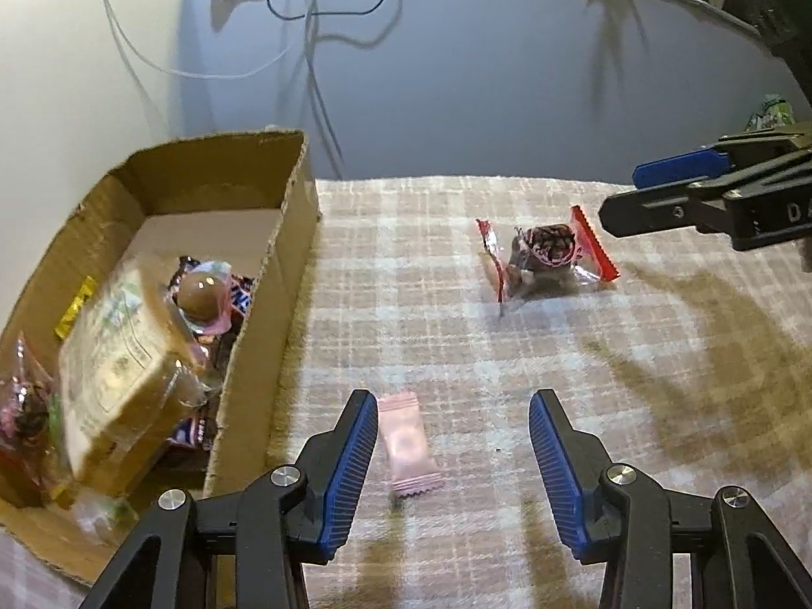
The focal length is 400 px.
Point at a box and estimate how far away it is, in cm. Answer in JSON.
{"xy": [280, 281], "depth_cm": 18.0}
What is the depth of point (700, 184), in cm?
12.7
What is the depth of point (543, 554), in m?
0.146
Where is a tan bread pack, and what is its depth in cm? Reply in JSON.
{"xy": [118, 365], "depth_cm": 12.6}
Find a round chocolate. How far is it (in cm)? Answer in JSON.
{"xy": [202, 291], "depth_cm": 17.5}
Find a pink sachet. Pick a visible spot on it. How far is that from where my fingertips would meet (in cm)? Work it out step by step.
Where the fingertips would meet: pixel (452, 399), depth ≈ 13.1 cm
Pink sachet: pixel (406, 443), depth ≈ 17.3 cm
Ahead = object depth - fingertip depth = 17.3 - 13.1 = 4.2 cm
Right of the fingertips ≈ -2.1 cm
Down from the fingertips ≈ 3.3 cm
Distance = sqrt(ahead^2 + right^2 + down^2) = sqrt(4.2^2 + (-2.1)^2 + 3.3^2) = 5.7 cm
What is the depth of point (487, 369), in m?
0.207
